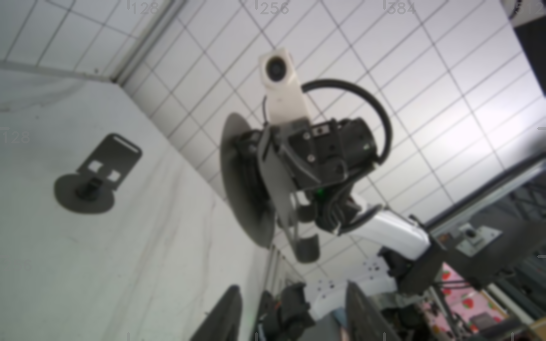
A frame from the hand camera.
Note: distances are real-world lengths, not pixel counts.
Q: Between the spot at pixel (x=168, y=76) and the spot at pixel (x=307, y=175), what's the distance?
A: 674 mm
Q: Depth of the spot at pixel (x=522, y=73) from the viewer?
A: 524 mm
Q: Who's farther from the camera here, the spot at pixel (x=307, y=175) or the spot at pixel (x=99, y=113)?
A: the spot at pixel (x=99, y=113)
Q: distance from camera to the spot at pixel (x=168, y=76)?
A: 674 mm
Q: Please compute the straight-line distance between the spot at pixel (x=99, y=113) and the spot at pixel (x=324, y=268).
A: 821 mm
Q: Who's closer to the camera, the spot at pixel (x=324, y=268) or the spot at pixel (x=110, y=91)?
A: the spot at pixel (x=110, y=91)
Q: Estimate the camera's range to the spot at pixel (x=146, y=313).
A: 347 mm
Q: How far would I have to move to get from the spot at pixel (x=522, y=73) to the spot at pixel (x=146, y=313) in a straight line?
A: 1021 mm
